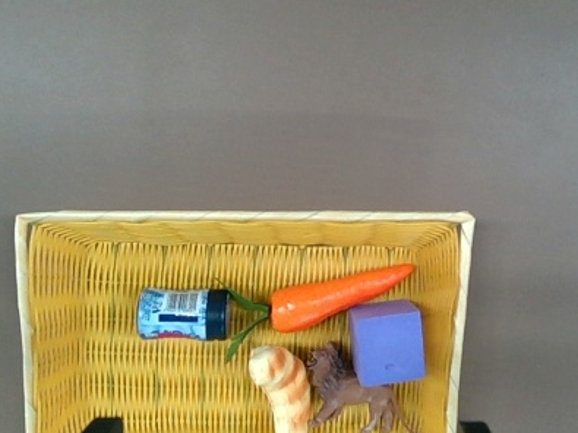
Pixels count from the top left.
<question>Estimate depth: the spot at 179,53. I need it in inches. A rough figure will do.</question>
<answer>21 in</answer>
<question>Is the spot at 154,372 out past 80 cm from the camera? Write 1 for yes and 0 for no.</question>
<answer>0</answer>
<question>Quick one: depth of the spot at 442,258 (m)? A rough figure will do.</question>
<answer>0.50 m</answer>
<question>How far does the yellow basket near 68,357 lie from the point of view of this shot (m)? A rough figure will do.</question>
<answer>0.54 m</answer>
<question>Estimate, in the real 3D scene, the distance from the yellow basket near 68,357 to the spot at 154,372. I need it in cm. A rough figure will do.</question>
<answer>8 cm</answer>
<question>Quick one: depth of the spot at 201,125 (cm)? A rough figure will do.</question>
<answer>54 cm</answer>
